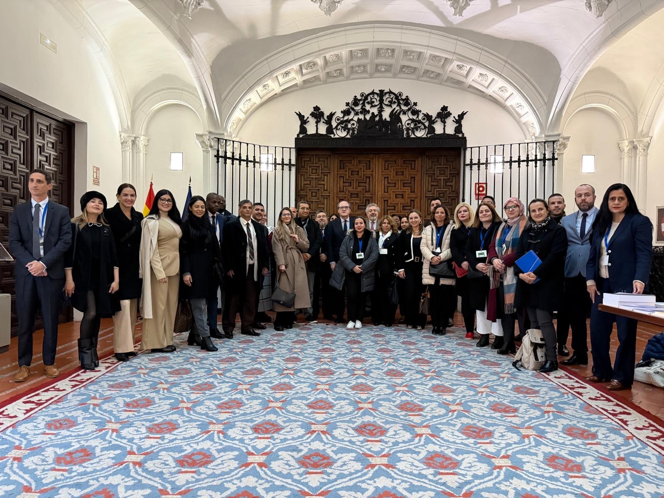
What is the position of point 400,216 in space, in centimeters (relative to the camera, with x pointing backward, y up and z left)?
(-875, 63, -132)

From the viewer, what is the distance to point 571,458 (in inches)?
85.6

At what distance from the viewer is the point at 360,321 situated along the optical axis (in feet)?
19.1

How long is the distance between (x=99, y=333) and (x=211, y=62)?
4472 mm

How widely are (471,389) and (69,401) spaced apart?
2.71m

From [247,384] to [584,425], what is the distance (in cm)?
217

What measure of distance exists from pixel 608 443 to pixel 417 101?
24.3 feet

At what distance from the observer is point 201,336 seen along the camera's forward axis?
173 inches

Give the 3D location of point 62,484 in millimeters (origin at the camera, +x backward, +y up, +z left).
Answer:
(-1896, -984, 1128)

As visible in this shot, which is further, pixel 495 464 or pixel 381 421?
pixel 381 421

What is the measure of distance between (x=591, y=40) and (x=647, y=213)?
11.2 ft

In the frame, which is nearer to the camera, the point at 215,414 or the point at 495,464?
the point at 495,464

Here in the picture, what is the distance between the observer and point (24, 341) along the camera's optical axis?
11.3 feet

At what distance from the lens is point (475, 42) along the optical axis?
733 centimetres

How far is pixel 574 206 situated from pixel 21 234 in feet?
27.9

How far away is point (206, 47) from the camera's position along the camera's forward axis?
6.91 metres

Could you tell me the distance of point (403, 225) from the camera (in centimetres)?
628

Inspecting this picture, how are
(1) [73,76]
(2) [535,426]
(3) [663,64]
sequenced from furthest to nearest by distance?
(3) [663,64]
(1) [73,76]
(2) [535,426]

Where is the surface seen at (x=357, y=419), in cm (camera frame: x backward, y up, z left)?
(-264, -99, -15)

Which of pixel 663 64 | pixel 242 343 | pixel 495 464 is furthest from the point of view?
pixel 663 64

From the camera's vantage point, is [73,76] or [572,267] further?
[73,76]

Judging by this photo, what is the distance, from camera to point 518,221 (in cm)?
429

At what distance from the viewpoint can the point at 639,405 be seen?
299 centimetres
